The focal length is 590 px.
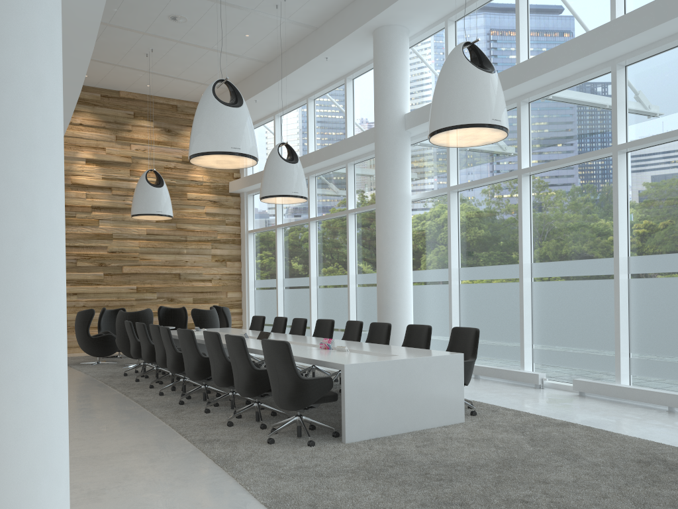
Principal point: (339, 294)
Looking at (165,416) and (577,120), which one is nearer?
(165,416)

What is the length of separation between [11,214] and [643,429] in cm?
576

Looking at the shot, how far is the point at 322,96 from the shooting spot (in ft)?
45.5

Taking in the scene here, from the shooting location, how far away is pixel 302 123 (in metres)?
14.6

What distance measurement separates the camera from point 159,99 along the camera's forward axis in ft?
51.3

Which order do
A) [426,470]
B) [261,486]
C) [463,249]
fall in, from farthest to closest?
[463,249], [426,470], [261,486]

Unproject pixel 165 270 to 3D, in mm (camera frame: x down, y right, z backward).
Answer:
(-654, -4644, -15689)

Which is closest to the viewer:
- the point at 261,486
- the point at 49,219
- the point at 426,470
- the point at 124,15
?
the point at 49,219

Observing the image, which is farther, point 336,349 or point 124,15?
point 124,15

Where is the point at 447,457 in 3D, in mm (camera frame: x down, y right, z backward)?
(1349, 900, -4883)

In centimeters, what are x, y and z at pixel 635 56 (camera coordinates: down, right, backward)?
(-291, 360, -714)

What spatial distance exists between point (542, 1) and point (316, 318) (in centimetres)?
819

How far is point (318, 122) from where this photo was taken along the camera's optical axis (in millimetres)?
14042

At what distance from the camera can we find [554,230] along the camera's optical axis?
845cm

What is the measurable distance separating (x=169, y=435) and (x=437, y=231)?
6439 mm

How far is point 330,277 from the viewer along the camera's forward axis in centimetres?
1371

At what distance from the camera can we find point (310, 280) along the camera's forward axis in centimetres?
1410

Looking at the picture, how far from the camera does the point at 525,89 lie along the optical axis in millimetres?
8460

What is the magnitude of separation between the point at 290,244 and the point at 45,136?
40.4ft

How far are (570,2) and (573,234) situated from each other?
10.5 feet

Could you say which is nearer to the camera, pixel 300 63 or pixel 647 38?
pixel 647 38

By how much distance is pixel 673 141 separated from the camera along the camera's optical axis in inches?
272

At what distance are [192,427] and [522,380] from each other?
4.84 metres
